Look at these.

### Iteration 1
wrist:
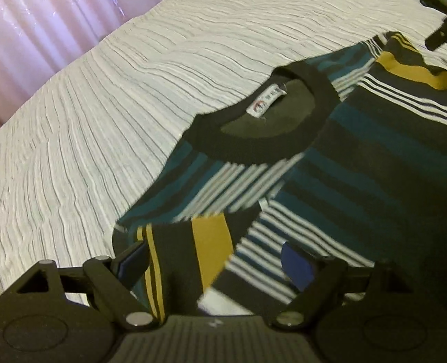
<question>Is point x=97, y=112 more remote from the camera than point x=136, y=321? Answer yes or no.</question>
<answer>Yes</answer>

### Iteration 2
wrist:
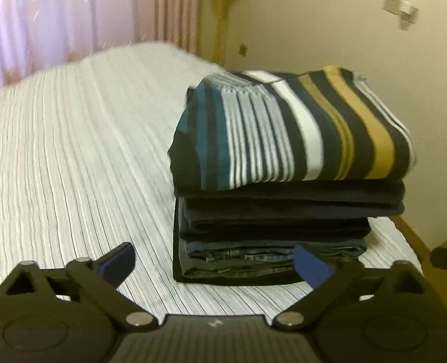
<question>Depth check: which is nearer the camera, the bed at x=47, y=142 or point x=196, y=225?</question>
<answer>Point x=196, y=225, I think.</answer>
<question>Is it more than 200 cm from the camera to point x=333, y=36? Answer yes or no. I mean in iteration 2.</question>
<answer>No</answer>
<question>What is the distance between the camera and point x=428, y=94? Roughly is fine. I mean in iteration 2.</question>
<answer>88 cm from the camera.</answer>
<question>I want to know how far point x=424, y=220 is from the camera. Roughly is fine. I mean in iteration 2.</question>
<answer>I'd say 109 cm.</answer>
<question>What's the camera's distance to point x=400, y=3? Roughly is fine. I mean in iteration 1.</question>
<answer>Roughly 34 cm.</answer>
